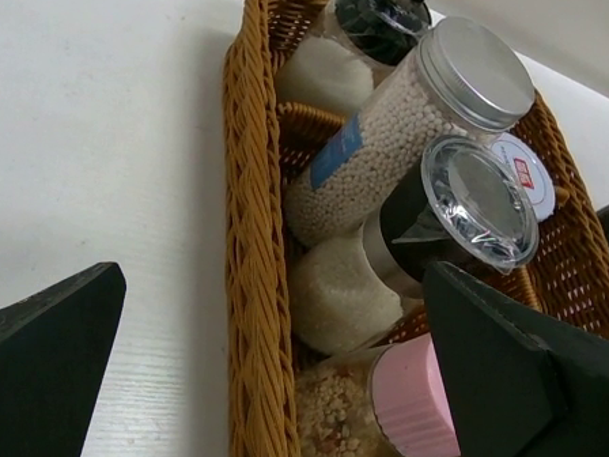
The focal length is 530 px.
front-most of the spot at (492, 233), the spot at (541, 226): The spot at (492, 233).
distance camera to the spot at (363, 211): 11.3 inches.
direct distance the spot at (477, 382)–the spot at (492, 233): 4.3 inches.
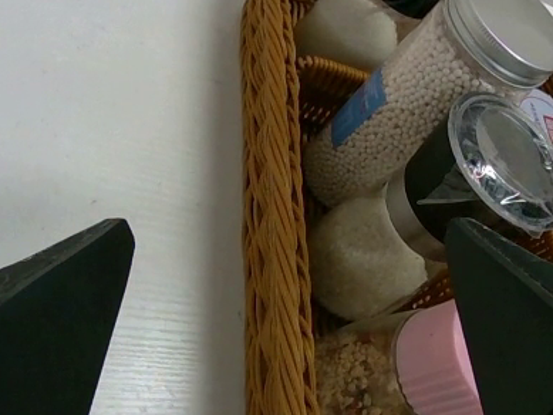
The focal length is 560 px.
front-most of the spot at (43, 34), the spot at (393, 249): The spot at (393, 249).
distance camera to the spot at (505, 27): 8.6 inches.
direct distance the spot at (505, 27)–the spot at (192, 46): 7.9 inches.
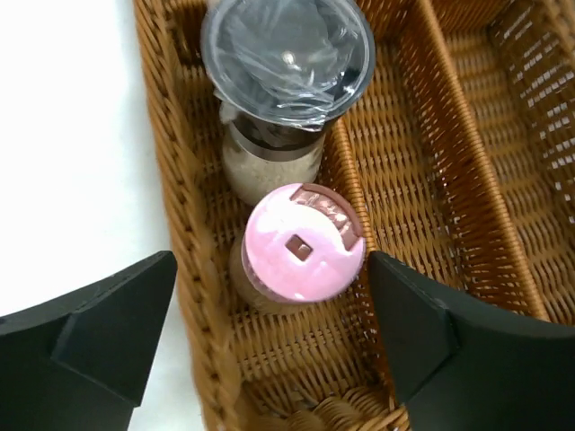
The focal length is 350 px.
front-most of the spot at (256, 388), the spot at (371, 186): The spot at (256, 388).
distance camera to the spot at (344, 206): 5.5 inches.
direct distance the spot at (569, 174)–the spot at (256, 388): 10.6 inches.
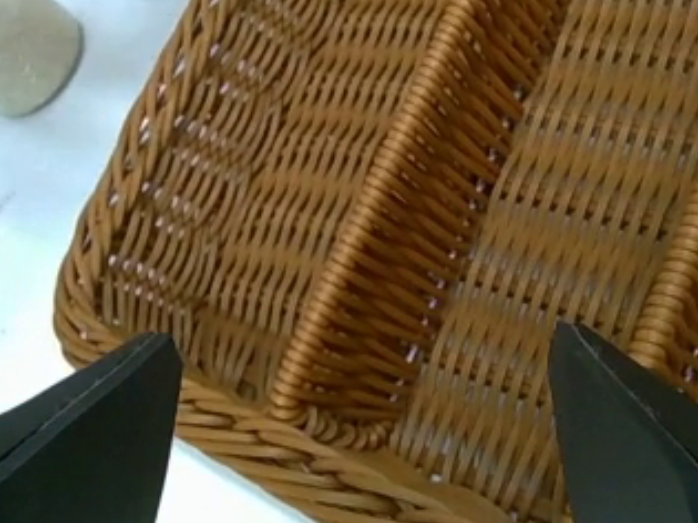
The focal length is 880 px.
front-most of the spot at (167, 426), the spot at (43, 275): The spot at (167, 426).
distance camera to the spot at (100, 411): 4.4 inches.
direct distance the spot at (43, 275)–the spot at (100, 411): 11.7 inches.
